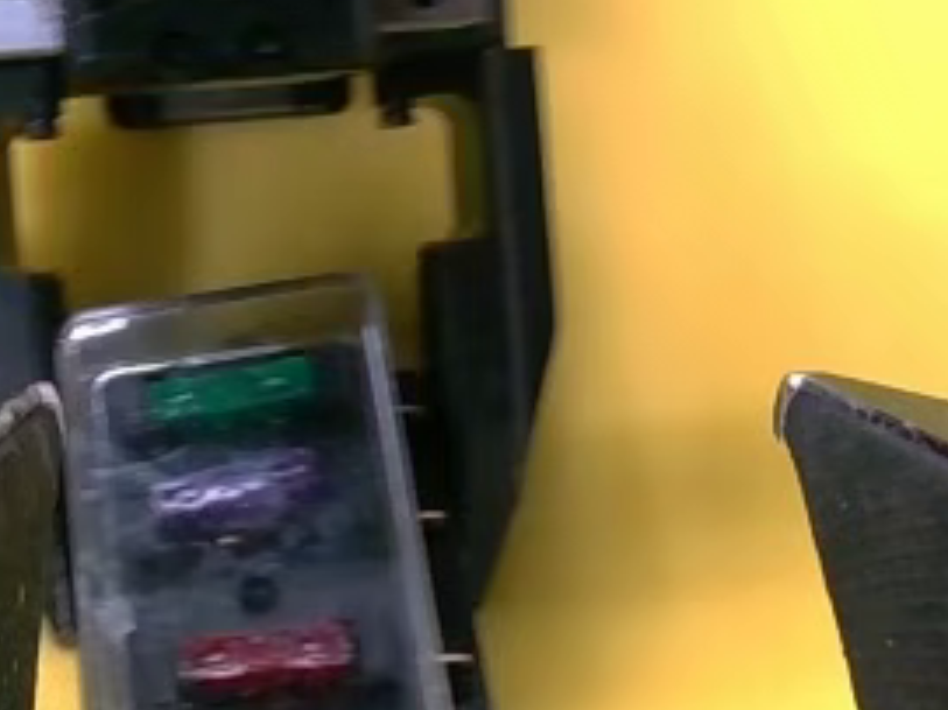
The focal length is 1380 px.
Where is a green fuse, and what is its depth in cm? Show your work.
Pixel: (260, 389)
Opposite edges: (148, 408), (317, 378)
Apparent size = sqrt((317 - 148)^2 + (408 - 378)^2) = 172 px
Actual size: about 1.9 cm
Depth = focal length * actual size / apparent size = 1380 * 1.9 / 172 = 15.2 cm
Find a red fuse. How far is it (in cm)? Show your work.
Pixel: (299, 655)
Opposite edges: (178, 673), (359, 651)
Apparent size = sqrt((359 - 178)^2 + (673 - 651)^2) = 182 px
Actual size: about 1.9 cm
Depth = focal length * actual size / apparent size = 1380 * 1.9 / 182 = 14.4 cm
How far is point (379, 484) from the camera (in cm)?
15.2
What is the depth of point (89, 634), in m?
0.15
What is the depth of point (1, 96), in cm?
16.6
